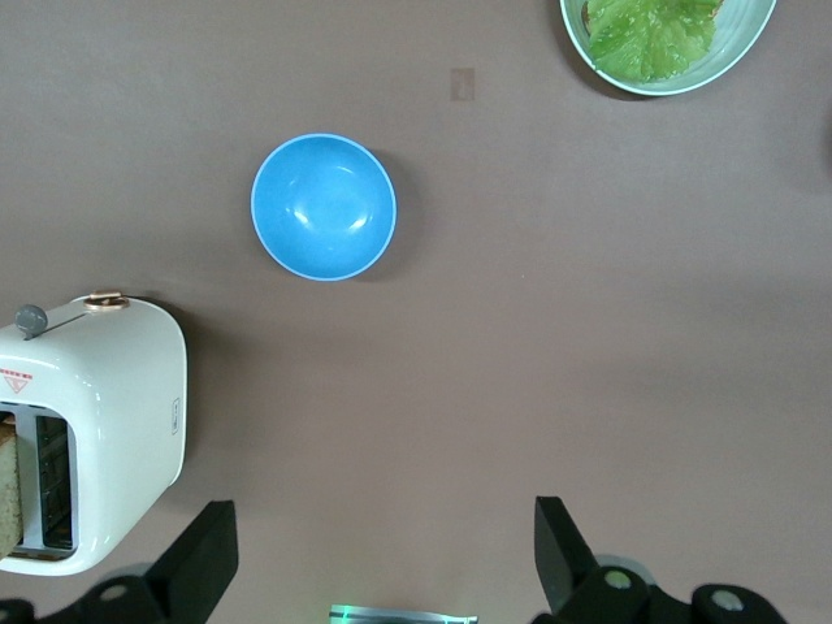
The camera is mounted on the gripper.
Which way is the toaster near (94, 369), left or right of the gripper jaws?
To reach the toaster near (94, 369), the hand has to go left.
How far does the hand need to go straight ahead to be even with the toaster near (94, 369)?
Moving straight along its axis, the tool tip reaches the level of the toaster near (94, 369) after 245 millimetres.
